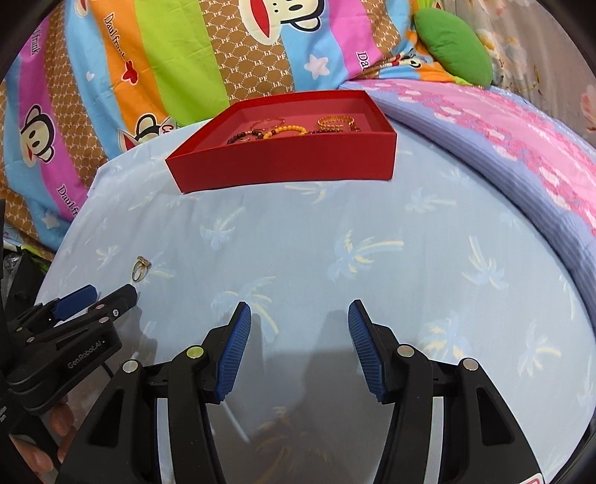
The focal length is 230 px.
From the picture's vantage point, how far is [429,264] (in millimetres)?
140

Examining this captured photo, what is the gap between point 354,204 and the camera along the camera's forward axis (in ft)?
0.622

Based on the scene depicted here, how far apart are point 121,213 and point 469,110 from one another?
23.41 inches

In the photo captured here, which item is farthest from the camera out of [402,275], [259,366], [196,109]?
[196,109]

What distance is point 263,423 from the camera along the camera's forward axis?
0.302 ft

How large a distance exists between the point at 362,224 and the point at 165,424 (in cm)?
19.6

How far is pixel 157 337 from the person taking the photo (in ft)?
0.430

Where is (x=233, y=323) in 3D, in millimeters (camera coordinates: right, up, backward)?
(-29, -33, -97)

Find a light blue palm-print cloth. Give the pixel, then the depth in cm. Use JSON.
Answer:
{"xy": [372, 242], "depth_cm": 16.0}

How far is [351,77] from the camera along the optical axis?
1.361 ft

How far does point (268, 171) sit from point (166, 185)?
16.8 centimetres

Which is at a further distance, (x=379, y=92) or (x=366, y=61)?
(x=366, y=61)

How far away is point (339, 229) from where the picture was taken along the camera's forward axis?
0.173m

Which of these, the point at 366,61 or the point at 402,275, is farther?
the point at 366,61

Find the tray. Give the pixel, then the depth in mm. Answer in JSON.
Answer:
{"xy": [287, 159], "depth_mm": 202}

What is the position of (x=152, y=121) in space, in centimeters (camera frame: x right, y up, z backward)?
(-33.4, 29.3, -38.6)

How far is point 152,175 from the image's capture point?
1.048ft

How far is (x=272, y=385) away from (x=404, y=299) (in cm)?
9.1

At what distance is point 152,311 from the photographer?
0.146 m

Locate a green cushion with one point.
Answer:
(451, 44)
